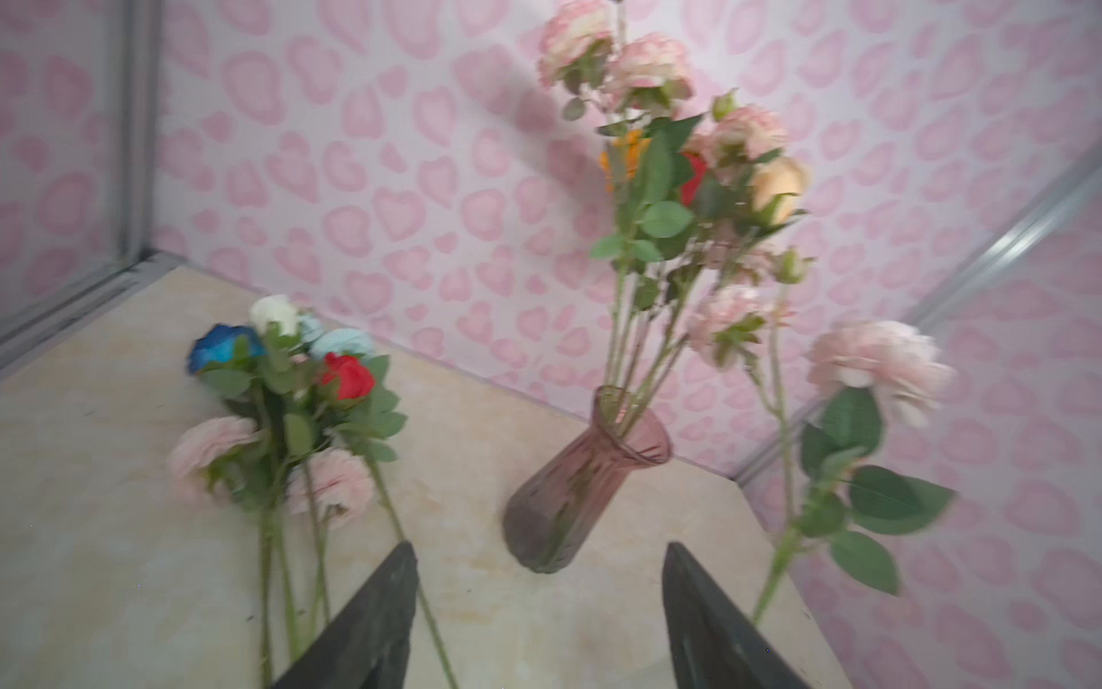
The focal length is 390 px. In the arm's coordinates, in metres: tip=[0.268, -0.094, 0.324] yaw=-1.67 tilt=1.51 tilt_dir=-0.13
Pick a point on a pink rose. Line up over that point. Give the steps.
Pink rose: at (881, 355)
Where the gripper would land: below the picture
Offset right in the picture ≈ 0.213 m
Offset up in the picture ≈ 0.152 m
Picture right, in the arm's axes = (cos(yaw), sin(yaw)) = (cos(-1.67), sin(-1.67)) = (-0.099, -0.995)
Picture up, in the arm's axes = (-sin(yaw), cos(yaw)) = (0.995, -0.099)
Move = offset right × picture right + offset up × picture up = 0.213 × (-0.099, -0.995) + 0.152 × (0.995, -0.099) = (0.130, -0.227) m
Goal = tip + move = (0.268, -0.094) + (0.130, -0.227) = (0.398, -0.321) m
Length of the move = √(0.130² + (-0.227)²) = 0.262 m
Lined up before the move (within 0.02 m)? 0.262 ≥ 0.02, so no
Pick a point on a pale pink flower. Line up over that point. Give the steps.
Pale pink flower: at (342, 482)
Where the gripper would land: below the picture
Offset right in the picture ≈ -0.053 m
Offset up in the picture ≈ 0.212 m
Picture right, in the arm's axes = (cos(yaw), sin(yaw)) = (cos(-1.67), sin(-1.67)) = (-0.099, -0.995)
Picture up, in the arm's axes = (-sin(yaw), cos(yaw)) = (0.995, -0.099)
Move = offset right × picture right + offset up × picture up = -0.053 × (-0.099, -0.995) + 0.212 × (0.995, -0.099) = (0.216, 0.032) m
Goal = tip + move = (0.268, -0.094) + (0.216, 0.032) = (0.484, -0.062) m
Length of the move = √(0.216² + 0.032²) = 0.218 m
Lined up before the move (within 0.02 m)? 0.218 ≥ 0.02, so no
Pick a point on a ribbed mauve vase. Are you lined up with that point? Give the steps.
Ribbed mauve vase: at (557, 508)
Where the gripper would land: below the picture
Offset right in the picture ≈ 0.162 m
Offset up in the picture ≈ 0.227 m
Picture right, in the arm's axes = (cos(yaw), sin(yaw)) = (cos(-1.67), sin(-1.67)) = (-0.099, -0.995)
Picture up, in the arm's axes = (-sin(yaw), cos(yaw)) = (0.995, -0.099)
Move = offset right × picture right + offset up × picture up = 0.162 × (-0.099, -0.995) + 0.227 × (0.995, -0.099) = (0.210, -0.184) m
Goal = tip + move = (0.268, -0.094) + (0.210, -0.184) = (0.478, -0.278) m
Length of the move = √(0.210² + (-0.184)²) = 0.279 m
Lined up (within 0.02 m)? 0.279 ≥ 0.02, so no
